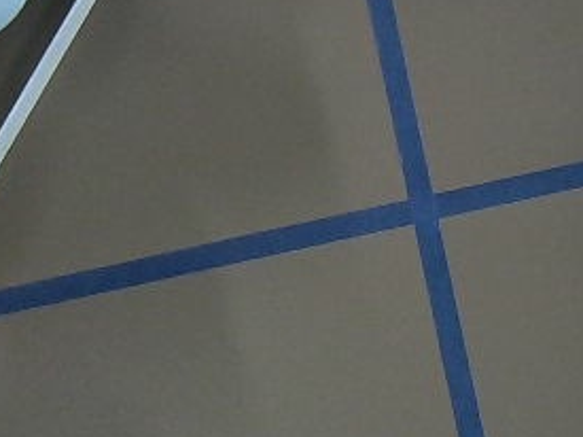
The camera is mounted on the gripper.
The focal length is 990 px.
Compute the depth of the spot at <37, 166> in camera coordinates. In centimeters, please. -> It's roughly 40 cm from the lens.
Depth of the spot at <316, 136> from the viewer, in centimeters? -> Close to 39 cm.
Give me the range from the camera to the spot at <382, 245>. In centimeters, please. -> 39 cm from the camera.
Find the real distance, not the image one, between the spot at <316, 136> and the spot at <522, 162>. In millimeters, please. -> Straight line: 82 mm.
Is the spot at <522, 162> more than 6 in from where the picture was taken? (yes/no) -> yes
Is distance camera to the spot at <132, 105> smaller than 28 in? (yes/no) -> yes
